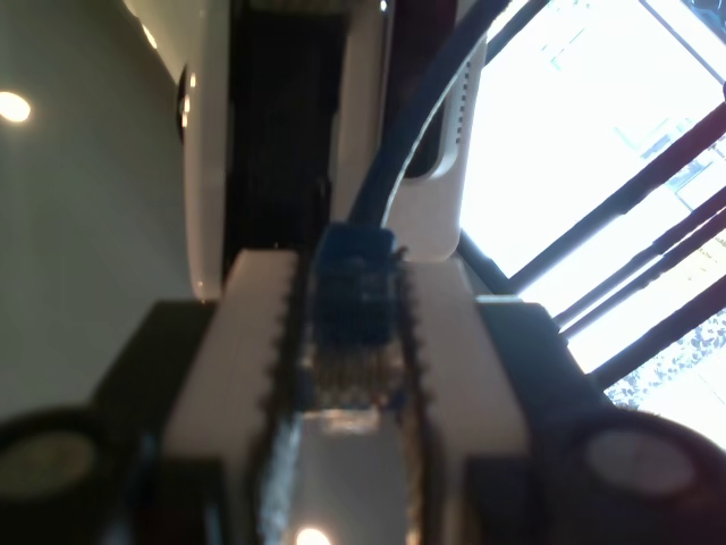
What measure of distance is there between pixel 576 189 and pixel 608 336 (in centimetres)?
53.2

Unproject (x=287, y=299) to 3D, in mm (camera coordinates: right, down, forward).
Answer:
(-11, 3, 103)

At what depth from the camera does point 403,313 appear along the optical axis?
0.345 feet

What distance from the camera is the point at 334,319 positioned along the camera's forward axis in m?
0.107

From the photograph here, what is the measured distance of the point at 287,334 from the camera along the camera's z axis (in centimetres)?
9.4

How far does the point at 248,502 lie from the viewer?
0.071 metres

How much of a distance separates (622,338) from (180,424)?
240.8 centimetres

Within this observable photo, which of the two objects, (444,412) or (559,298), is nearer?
(444,412)

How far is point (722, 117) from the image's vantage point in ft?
6.970

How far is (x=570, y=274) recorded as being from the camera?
236.0cm

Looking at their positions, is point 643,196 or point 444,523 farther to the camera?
point 643,196

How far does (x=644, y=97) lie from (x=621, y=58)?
0.161m

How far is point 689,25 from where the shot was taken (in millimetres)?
2411

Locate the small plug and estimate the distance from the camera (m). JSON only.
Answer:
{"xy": [353, 323], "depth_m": 0.106}

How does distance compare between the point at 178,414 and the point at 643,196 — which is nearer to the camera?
the point at 178,414

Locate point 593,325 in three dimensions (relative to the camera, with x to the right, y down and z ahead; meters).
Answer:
(0.784, 0.162, 2.331)

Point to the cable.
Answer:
[398,148]

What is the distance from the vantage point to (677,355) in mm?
2262

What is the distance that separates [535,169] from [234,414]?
253.8 cm
